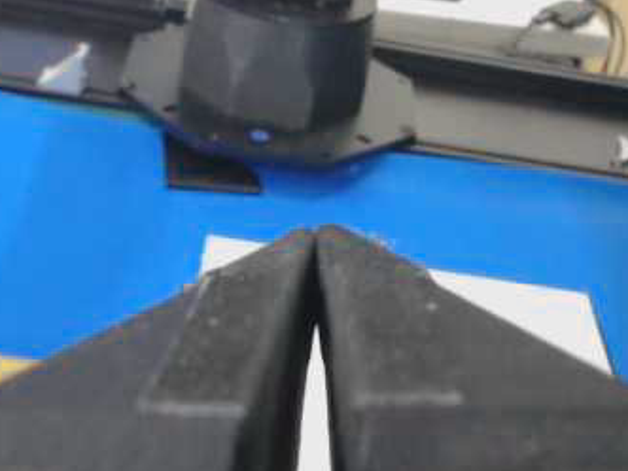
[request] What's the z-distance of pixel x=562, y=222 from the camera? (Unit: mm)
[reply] It's 772 mm away.
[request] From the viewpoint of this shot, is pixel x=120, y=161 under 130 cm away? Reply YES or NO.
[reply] YES
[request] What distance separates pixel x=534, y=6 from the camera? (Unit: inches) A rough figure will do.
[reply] I'd estimate 51 in.
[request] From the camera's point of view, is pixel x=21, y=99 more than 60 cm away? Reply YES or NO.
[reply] YES
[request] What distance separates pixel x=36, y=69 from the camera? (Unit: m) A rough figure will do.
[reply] Depth: 0.84 m.
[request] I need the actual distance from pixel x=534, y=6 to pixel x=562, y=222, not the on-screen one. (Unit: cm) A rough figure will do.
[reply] Approximately 59 cm.
